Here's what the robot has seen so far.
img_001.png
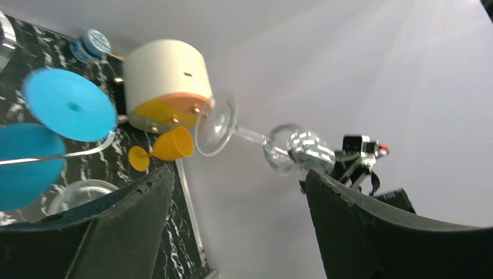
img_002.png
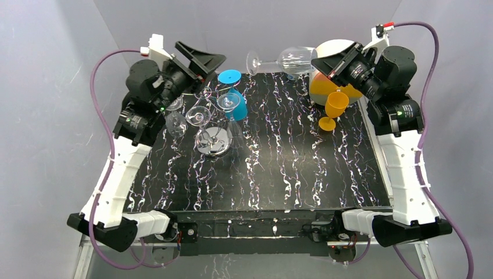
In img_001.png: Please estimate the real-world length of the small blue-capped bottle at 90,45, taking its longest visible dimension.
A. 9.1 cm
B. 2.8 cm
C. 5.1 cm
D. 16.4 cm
A

